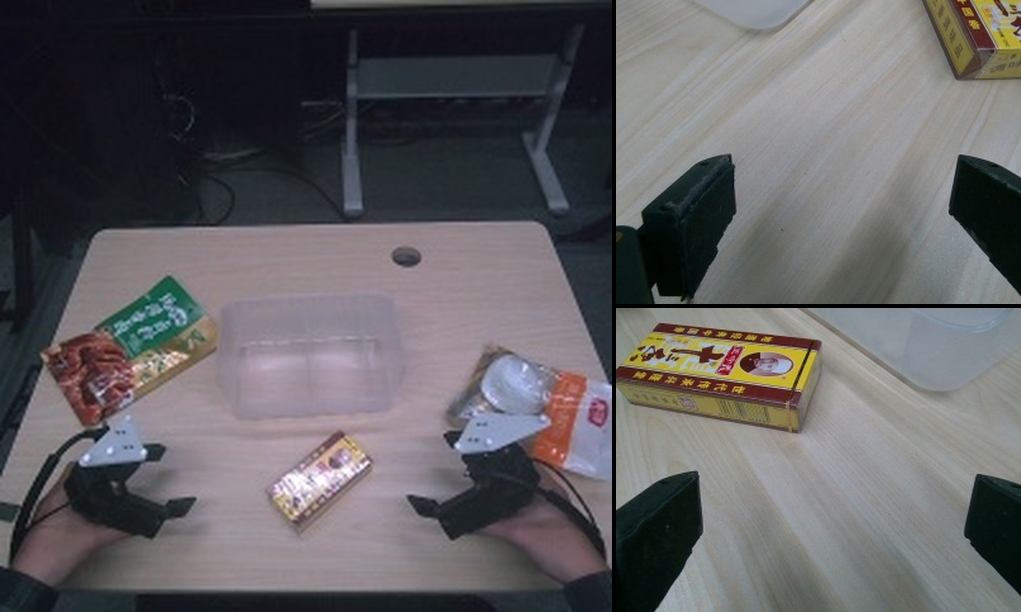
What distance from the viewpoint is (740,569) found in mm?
123

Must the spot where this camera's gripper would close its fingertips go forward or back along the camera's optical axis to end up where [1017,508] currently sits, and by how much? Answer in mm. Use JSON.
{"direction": "back", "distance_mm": 39}

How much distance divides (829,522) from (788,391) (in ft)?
0.241

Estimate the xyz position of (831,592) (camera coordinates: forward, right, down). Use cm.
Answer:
(11.8, 0.6, 5.7)

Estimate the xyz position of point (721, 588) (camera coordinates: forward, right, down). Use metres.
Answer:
(0.118, -0.043, 0.057)

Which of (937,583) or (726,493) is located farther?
(726,493)

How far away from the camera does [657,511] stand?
0.207ft

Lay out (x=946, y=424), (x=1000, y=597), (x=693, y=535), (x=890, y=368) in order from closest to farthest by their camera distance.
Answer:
1. (x=693, y=535)
2. (x=1000, y=597)
3. (x=946, y=424)
4. (x=890, y=368)

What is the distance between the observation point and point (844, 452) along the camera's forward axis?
0.156 m

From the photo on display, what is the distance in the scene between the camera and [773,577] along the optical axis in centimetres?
12.1

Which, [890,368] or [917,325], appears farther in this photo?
[890,368]

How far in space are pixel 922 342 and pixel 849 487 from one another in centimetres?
8.6

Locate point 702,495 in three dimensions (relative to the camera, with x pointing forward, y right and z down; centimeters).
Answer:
(14.3, -6.1, 1.9)

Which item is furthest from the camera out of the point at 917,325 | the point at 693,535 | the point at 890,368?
the point at 890,368

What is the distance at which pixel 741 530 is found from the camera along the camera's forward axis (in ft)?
0.434

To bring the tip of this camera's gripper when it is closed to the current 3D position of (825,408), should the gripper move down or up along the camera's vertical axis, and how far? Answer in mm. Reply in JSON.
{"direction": "up", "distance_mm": 39}

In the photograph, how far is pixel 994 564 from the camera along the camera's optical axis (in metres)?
0.083

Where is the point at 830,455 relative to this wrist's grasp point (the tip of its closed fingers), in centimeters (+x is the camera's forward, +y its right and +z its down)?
(4.3, 0.3, -0.9)

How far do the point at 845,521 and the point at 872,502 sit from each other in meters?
0.017

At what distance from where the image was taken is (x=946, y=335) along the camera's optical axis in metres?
0.135

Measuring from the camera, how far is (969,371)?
160 mm

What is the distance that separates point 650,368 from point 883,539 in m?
0.166

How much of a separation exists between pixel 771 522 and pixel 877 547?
52mm

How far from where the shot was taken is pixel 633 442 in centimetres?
16.2

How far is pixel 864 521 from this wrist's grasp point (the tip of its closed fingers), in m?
0.037

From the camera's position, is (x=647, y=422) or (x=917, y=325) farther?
(x=647, y=422)

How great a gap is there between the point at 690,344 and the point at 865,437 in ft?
0.421
